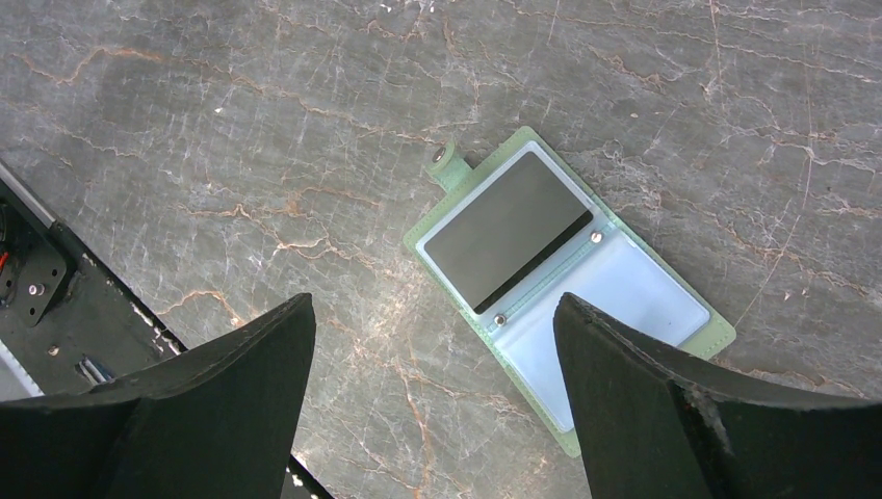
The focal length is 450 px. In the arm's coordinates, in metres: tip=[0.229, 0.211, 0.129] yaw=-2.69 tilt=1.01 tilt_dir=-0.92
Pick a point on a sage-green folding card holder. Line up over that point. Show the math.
Sage-green folding card holder: pixel (604, 265)
Going straight down, the gripper lands at: (495, 298)
Gap right in the image ≈ 0.059 m
Gap up in the image ≈ 0.018 m
Image right, in the arm's axes = (cos(yaw), sin(yaw)) = (cos(-2.69), sin(-2.69)) = (-0.900, -0.436)
Image up, in the arm's axes = (-sin(yaw), cos(yaw)) = (0.436, -0.900)
Move = gap right × image right + gap up × image up = 0.059 × (-0.900, -0.436) + 0.018 × (0.436, -0.900) = (-0.045, -0.042) m
New position = tip + move = (0.229, 0.211) + (-0.045, -0.042) = (0.184, 0.169) m
Length of the move = √((-0.045)² + (-0.042)²) = 0.062 m
Already lined up (within 0.02 m)? 0.062 ≥ 0.02, so no
